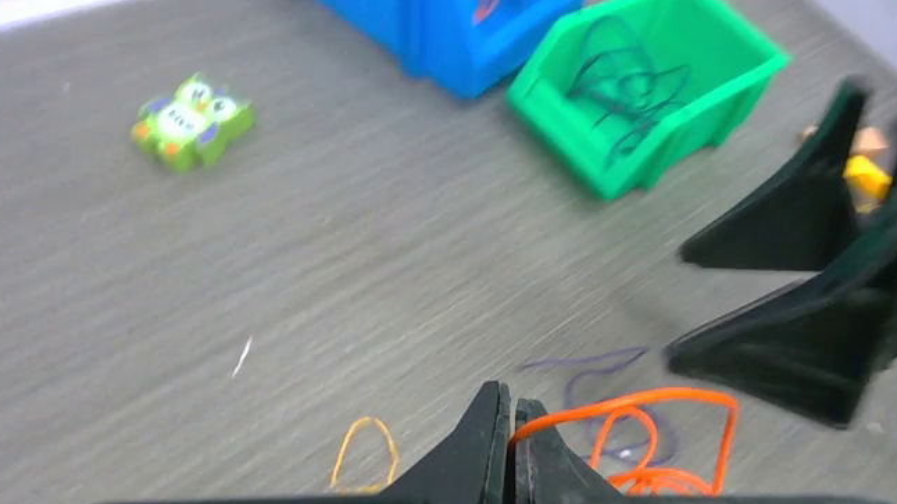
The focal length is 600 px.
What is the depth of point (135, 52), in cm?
45.2
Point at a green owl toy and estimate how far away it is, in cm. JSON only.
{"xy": [188, 127], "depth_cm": 40.6}
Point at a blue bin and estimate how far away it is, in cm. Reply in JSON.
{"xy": [465, 50], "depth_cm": 43.0}
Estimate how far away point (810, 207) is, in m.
0.307
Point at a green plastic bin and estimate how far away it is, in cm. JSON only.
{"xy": [694, 75], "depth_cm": 51.7}
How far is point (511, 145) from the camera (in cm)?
47.5
